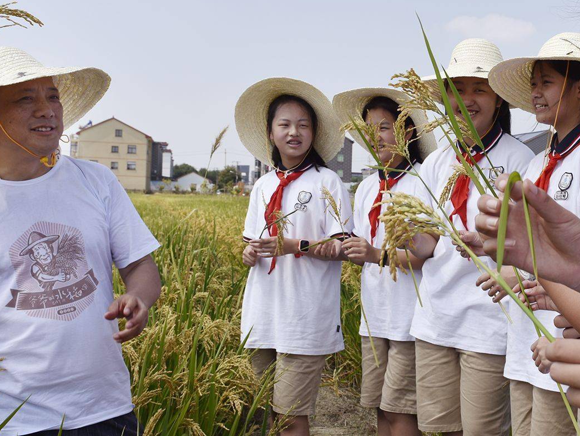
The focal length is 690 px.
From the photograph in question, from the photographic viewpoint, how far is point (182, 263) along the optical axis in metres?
5.80

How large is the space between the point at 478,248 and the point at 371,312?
2025mm

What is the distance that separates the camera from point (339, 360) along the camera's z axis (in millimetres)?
5464

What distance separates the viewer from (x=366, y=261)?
3559 millimetres

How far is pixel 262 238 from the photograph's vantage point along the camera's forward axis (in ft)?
12.2

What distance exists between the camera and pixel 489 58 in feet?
11.7

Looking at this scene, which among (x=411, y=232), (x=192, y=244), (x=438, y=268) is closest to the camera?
(x=411, y=232)

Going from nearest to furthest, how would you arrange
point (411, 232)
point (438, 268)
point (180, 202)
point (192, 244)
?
1. point (411, 232)
2. point (438, 268)
3. point (192, 244)
4. point (180, 202)

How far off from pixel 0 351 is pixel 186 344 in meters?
1.09

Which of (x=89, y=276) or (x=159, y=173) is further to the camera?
(x=159, y=173)

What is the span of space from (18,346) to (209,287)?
2692 mm

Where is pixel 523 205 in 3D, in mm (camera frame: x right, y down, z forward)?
(386, -20, 1119)

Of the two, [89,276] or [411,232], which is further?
[89,276]

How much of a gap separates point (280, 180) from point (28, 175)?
1700 mm

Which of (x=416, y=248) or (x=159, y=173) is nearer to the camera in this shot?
(x=416, y=248)

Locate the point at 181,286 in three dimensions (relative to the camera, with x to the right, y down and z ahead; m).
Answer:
(-0.66, 0.41, 4.34)

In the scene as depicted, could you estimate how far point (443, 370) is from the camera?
3.25 metres

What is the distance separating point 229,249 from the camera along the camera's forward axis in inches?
287

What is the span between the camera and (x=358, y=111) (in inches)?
171

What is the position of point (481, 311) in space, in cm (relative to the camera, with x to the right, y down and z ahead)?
(86, 42, 309)

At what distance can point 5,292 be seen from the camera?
2394 millimetres

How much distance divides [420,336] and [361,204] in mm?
1212

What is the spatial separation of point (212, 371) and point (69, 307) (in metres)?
0.86
